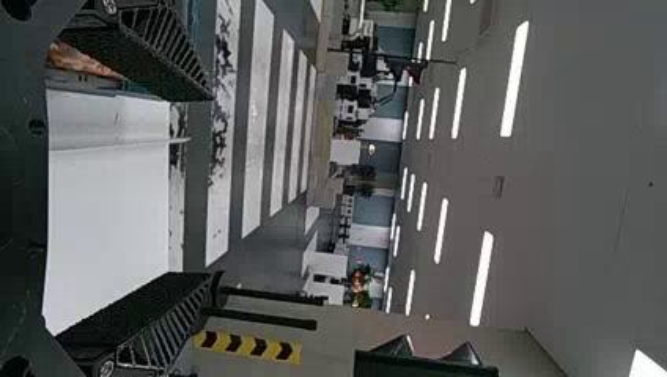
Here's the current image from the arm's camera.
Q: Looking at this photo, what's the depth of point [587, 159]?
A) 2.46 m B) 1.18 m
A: A
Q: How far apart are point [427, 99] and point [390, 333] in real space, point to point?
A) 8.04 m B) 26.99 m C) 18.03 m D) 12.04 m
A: A
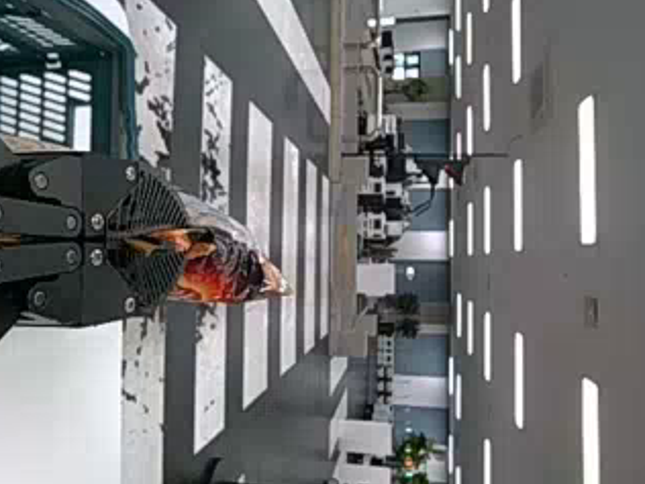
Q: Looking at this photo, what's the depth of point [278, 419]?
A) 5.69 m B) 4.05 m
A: B
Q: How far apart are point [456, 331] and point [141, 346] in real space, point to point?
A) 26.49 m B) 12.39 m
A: B
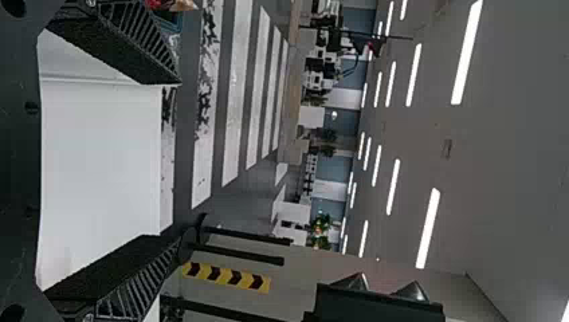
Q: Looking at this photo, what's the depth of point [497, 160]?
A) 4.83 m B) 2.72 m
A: B
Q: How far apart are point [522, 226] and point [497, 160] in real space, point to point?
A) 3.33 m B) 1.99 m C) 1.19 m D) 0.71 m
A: D
